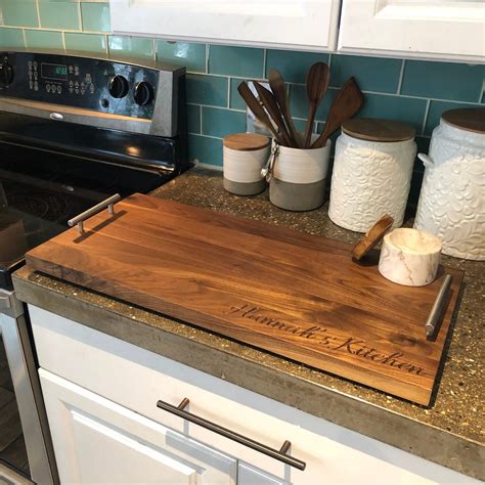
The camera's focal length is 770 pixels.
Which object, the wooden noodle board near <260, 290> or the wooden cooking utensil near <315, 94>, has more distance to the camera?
the wooden cooking utensil

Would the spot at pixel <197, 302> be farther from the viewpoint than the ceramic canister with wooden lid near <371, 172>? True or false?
false

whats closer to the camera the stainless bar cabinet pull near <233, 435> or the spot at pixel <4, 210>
the stainless bar cabinet pull near <233, 435>

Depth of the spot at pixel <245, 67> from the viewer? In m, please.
1.571 m

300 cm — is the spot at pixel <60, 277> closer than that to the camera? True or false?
true

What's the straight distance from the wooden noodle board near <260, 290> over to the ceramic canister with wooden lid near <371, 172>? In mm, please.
326 mm

